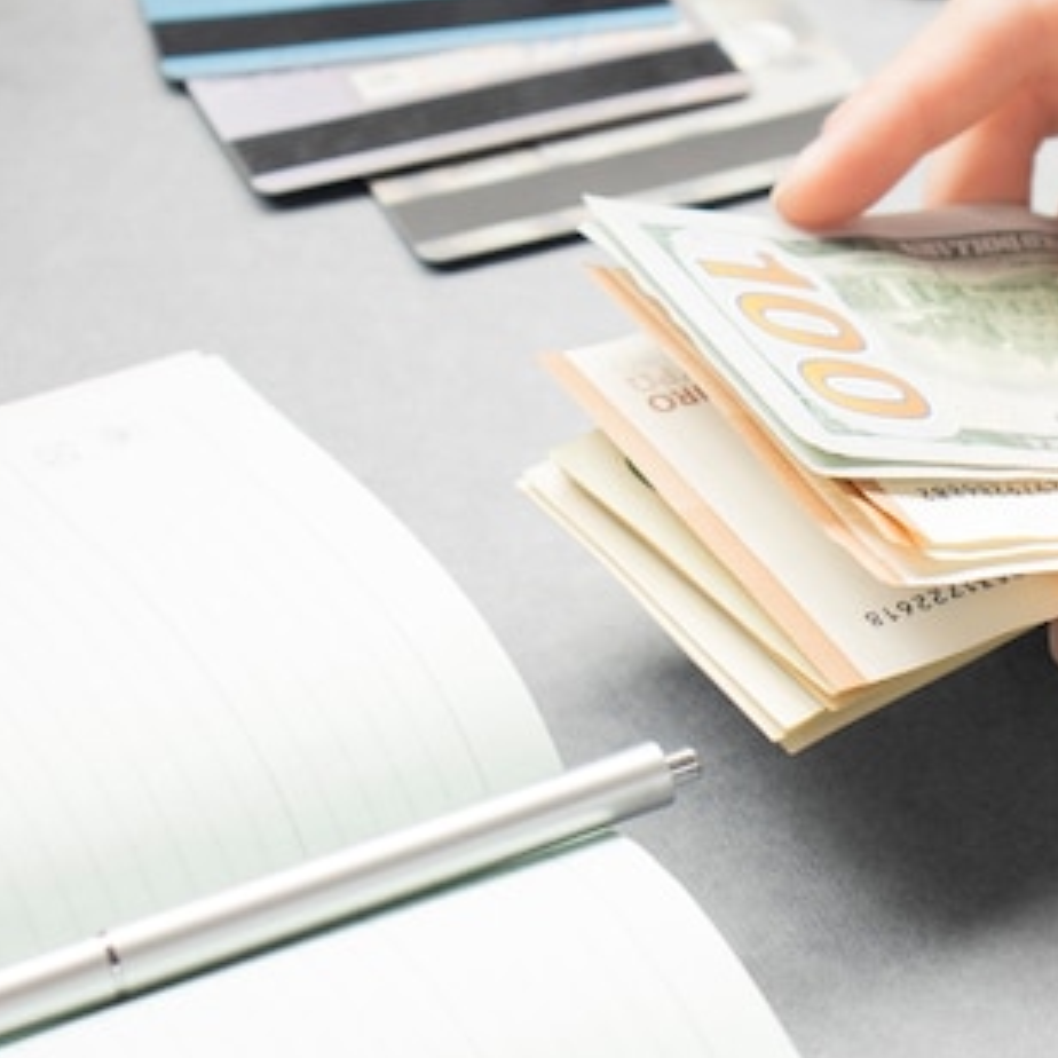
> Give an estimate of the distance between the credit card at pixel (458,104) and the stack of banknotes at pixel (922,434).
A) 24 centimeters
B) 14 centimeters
B)
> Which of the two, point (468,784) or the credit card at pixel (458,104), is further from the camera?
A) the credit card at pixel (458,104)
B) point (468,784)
A)
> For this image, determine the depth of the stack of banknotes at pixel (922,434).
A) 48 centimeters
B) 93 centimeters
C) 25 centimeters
A)
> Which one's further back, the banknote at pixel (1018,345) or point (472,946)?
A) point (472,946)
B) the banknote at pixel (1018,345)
B)
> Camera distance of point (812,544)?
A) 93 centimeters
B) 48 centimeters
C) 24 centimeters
B)
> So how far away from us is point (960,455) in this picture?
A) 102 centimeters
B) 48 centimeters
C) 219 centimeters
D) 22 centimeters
B)
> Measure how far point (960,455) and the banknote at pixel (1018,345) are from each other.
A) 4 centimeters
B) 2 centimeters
A)
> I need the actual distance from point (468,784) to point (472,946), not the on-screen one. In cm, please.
3 centimeters.
